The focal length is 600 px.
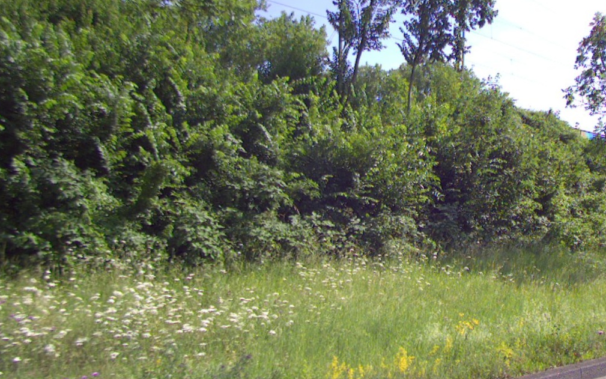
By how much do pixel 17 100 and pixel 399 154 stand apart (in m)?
7.82

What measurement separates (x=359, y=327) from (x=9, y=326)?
346cm

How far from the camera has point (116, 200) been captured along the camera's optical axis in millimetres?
10599

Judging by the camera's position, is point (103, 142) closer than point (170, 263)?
No

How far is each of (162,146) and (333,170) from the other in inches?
137

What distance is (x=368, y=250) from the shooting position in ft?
38.1

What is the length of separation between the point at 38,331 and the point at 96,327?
92 cm

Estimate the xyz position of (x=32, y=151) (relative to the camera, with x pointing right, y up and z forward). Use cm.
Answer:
(-457, 59, 1107)

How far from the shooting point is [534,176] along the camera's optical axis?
1855cm

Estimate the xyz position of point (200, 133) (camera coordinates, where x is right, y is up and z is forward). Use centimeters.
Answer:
(-184, 96, 1141)

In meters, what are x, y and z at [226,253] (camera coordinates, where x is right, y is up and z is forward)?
(-1.23, -1.03, 10.00)

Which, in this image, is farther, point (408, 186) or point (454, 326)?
point (408, 186)

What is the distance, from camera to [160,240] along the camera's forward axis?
32.4 ft

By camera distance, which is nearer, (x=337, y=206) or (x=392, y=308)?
(x=392, y=308)

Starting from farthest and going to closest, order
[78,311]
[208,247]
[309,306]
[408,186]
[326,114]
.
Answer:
[326,114] > [408,186] > [208,247] > [78,311] > [309,306]

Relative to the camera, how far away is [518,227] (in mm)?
16738

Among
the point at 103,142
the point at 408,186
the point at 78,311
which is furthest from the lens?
the point at 408,186

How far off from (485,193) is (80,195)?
1006cm

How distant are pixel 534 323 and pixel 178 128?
757cm

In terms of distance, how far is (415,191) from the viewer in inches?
561

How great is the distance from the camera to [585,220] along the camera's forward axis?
1922 cm

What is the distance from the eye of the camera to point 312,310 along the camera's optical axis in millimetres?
7235

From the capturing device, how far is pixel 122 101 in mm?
11338
